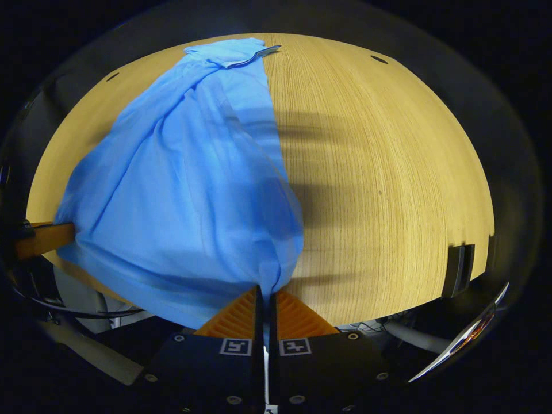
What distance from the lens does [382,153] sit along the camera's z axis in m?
0.175

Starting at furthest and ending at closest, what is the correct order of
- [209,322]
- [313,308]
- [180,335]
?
[313,308]
[209,322]
[180,335]

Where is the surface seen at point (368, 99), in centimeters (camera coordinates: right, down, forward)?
(14.1, -18.2, 20.4)

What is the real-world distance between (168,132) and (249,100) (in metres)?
0.102

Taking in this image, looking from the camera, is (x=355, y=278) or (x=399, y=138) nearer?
(x=355, y=278)

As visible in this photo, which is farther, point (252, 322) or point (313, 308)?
point (313, 308)

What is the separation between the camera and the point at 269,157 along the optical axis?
6.32 inches

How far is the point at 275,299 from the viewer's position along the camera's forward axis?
121 millimetres

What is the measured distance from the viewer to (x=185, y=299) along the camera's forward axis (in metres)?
0.133

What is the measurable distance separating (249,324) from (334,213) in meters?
0.121

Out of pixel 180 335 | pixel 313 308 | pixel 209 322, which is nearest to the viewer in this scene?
pixel 180 335

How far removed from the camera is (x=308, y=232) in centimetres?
15.2

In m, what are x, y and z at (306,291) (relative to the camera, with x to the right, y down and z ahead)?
(0.027, 0.082, 0.141)

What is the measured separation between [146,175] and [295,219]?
0.159 metres

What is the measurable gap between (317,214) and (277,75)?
0.240m

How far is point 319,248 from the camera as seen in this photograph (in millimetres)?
150

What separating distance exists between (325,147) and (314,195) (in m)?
0.061

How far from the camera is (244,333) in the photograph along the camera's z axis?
7.7 cm

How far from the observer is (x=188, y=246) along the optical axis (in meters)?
0.142

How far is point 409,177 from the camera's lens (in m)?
0.169

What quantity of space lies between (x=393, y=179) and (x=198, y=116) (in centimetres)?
22.4

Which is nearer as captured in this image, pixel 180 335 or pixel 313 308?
pixel 180 335

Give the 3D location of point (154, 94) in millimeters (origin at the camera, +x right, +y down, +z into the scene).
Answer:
(-167, -186, 171)
